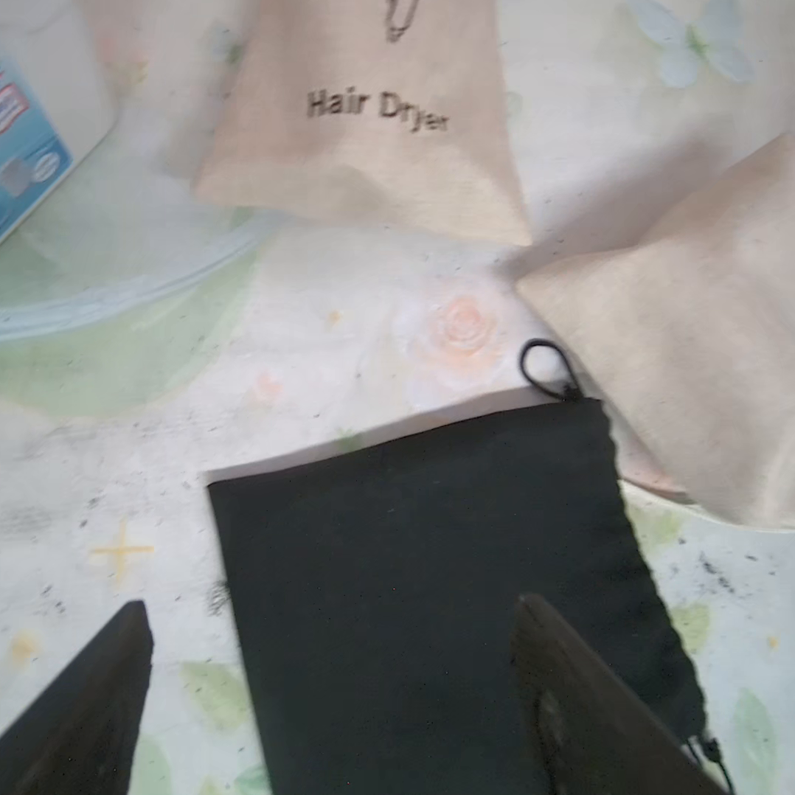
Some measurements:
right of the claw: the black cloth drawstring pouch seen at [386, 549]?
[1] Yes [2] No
[1]
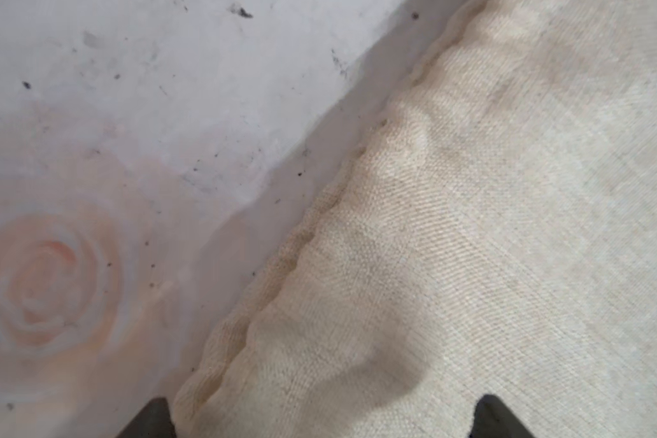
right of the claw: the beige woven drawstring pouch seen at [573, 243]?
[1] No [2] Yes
[2]
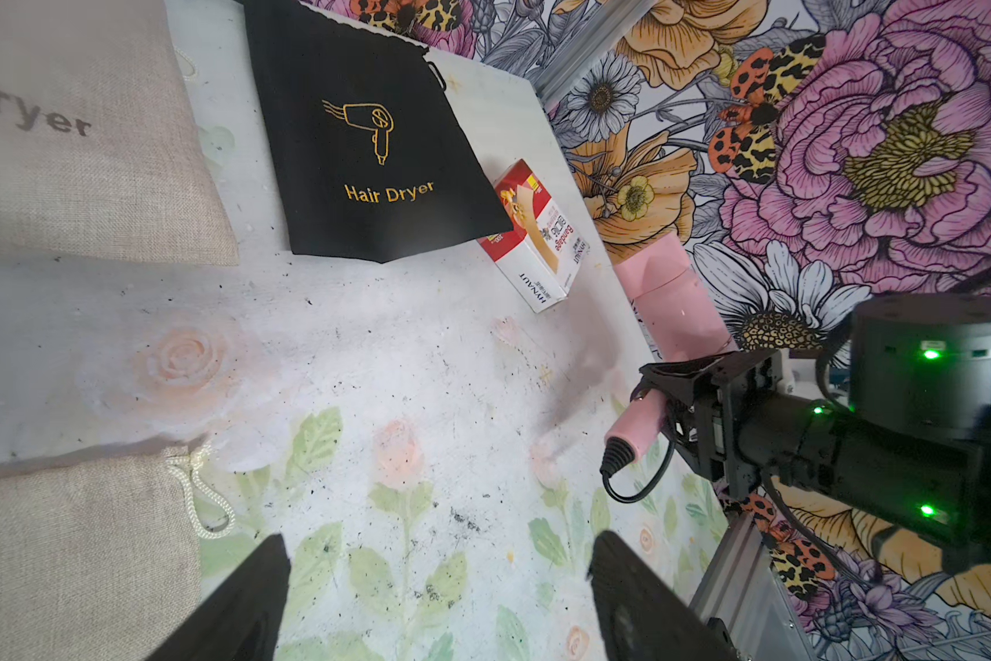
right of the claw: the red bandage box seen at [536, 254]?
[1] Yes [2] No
[1]
